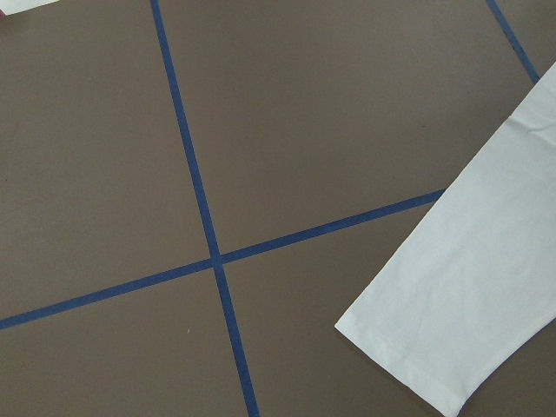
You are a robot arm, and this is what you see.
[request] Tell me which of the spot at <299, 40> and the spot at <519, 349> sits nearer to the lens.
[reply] spot at <519, 349>
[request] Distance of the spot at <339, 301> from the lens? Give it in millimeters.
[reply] 398
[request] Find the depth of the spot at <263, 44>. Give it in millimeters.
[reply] 493
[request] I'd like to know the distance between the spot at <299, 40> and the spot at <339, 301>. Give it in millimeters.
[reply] 314
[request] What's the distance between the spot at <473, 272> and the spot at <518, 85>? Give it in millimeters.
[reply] 226
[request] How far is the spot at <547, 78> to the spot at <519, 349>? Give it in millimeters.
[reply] 303
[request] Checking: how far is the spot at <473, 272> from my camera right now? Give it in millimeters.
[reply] 398
